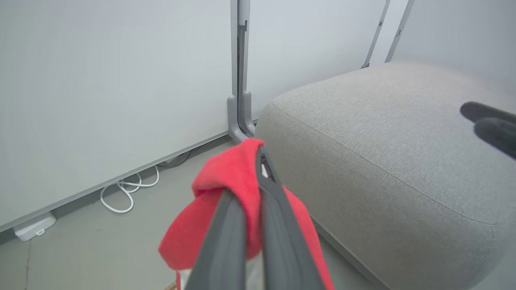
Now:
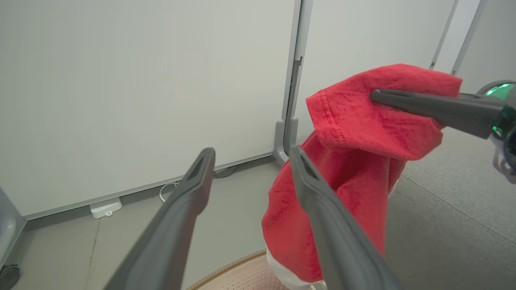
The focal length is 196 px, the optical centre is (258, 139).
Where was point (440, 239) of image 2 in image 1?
[394, 216]
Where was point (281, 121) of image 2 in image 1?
[232, 97]
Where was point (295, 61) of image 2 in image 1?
[240, 26]
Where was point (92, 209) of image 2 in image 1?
[17, 232]
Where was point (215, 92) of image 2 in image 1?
[143, 72]
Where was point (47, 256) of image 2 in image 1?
out of view
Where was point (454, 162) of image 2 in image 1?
[405, 133]
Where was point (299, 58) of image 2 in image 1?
[243, 22]
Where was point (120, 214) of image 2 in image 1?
[55, 229]
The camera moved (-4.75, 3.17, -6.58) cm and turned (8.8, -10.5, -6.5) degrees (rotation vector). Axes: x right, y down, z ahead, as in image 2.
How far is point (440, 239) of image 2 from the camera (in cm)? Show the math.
Match in image 1: (394, 216)
Lens distortion: too large to triangulate
Estimated depth ≈ 32.1 cm
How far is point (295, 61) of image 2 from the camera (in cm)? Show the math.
Match in image 1: (240, 26)
Lens distortion: small
With the camera's turn undone = (240, 26) rotated by (-8.8, 10.5, 6.5) degrees = (286, 63)
Parallax in x = 286 - 295 = -9 px, too small to triangulate
Estimated depth ≈ 77.2 cm
